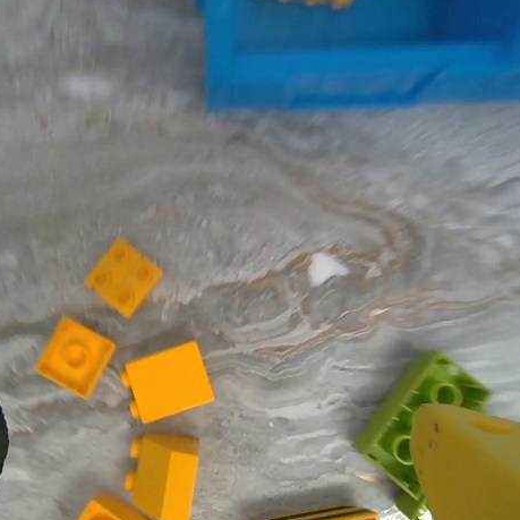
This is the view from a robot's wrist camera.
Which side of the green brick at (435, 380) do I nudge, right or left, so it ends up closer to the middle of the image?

Right

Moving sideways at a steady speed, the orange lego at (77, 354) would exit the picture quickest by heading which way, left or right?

Left

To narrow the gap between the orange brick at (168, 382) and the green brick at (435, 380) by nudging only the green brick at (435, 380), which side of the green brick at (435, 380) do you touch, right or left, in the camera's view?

Right

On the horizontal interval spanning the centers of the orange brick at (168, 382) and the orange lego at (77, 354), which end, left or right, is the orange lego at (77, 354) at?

Left

